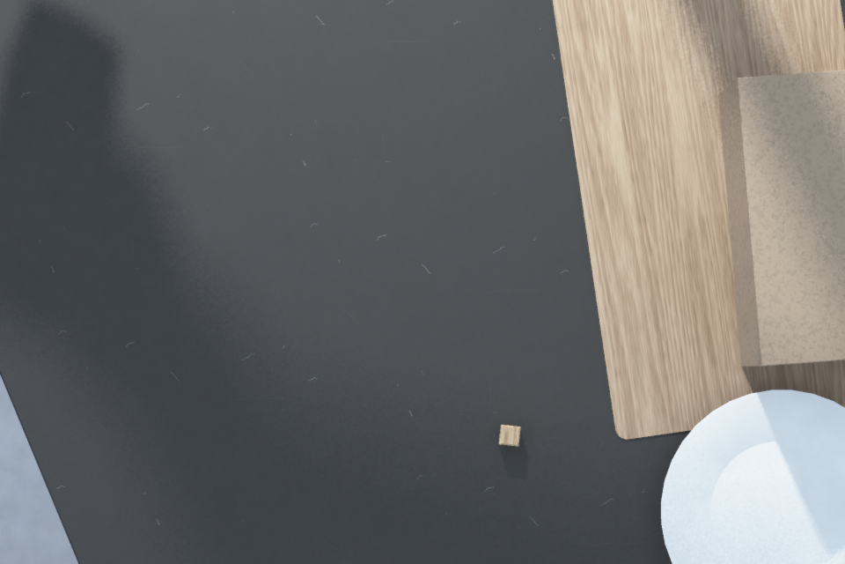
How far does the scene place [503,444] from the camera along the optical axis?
149.9 centimetres

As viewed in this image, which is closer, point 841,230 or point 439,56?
point 841,230

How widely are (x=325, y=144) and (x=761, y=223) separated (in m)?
0.403

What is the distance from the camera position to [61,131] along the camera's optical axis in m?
1.529

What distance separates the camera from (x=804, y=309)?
142.8 cm

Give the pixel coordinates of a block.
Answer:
[510,435]

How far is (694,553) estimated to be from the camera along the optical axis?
1498 mm

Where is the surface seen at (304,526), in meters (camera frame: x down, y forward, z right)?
(0.223, 1.512, -0.107)

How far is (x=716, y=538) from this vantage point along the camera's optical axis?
4.943 ft

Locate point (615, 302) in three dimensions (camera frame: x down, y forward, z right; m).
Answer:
(0.019, 1.521, 0.178)

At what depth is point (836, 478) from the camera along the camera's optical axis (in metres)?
1.510

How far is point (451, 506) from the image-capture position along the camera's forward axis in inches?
59.56

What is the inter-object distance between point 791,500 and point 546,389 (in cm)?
24.5

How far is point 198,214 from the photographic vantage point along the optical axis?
1525 mm

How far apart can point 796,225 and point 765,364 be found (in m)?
0.123

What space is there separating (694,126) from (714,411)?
0.263 metres

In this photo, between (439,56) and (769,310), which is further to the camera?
(439,56)

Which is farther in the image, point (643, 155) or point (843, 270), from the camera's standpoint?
point (643, 155)
